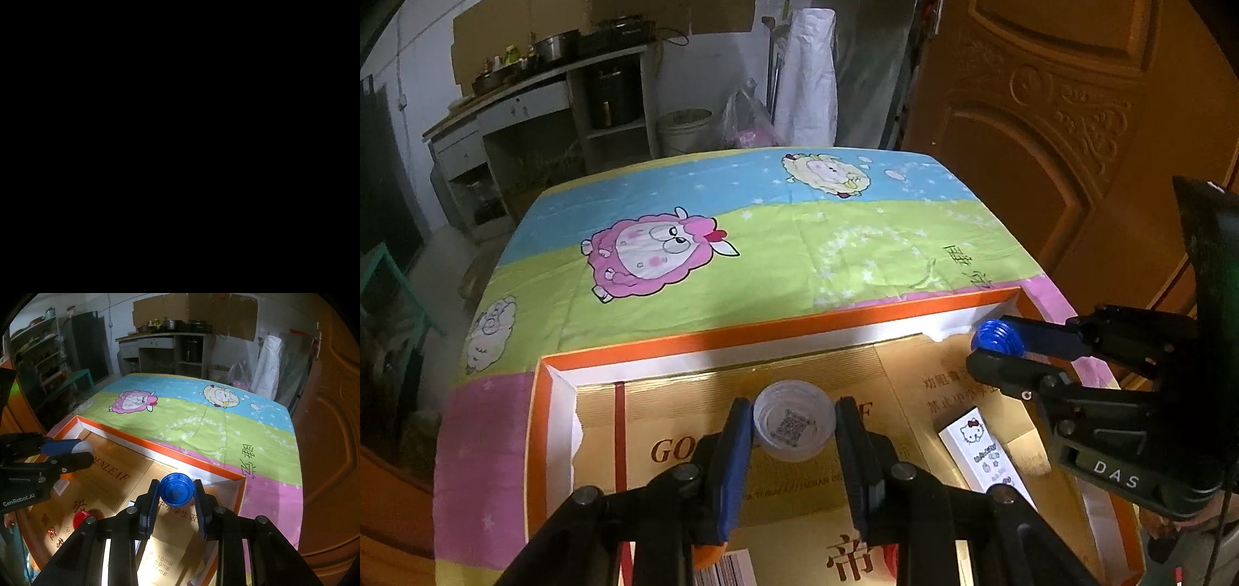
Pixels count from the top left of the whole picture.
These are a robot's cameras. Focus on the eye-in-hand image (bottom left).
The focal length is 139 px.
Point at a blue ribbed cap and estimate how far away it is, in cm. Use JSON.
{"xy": [177, 489], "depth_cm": 11.2}
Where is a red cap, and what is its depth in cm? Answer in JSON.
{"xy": [79, 517], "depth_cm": 11.3}
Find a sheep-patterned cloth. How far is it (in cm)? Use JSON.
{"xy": [202, 424], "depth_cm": 23.3}
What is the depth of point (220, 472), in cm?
13.9
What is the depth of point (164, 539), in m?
0.117
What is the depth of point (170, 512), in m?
0.136
